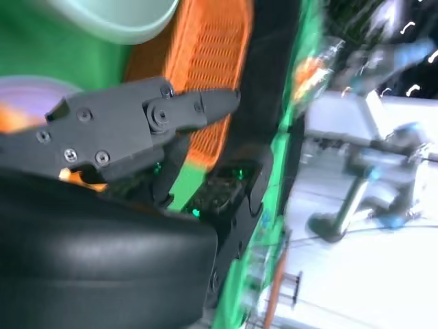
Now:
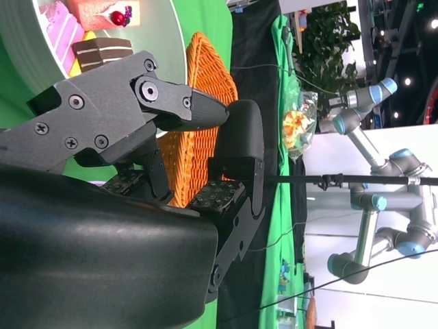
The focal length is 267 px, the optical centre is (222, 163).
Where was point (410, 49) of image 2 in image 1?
out of view
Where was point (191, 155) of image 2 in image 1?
[184, 80]
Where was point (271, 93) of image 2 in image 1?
[289, 32]
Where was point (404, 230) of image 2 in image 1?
[391, 202]
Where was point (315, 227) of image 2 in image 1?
[304, 185]
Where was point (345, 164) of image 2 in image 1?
[349, 126]
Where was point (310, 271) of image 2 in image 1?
[289, 225]
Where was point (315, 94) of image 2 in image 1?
[340, 41]
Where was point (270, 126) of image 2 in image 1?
[281, 70]
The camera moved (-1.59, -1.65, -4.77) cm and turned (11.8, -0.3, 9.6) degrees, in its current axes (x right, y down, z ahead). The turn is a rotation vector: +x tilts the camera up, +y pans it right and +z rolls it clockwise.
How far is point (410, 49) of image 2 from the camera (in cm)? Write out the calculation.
In image 1: out of view, so can't triangulate
Depth by eye ≈ 482.9 cm
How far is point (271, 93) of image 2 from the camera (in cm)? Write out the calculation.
In image 1: (289, 32)
Lens distortion: small
Corrected for the turn = (289, 32) rotated by (-11.8, 0.3, -9.6) degrees = (269, 86)
Disparity in y = 86 - 93 = -7 px, too small to triangulate
Depth by eye ≈ 104.3 cm
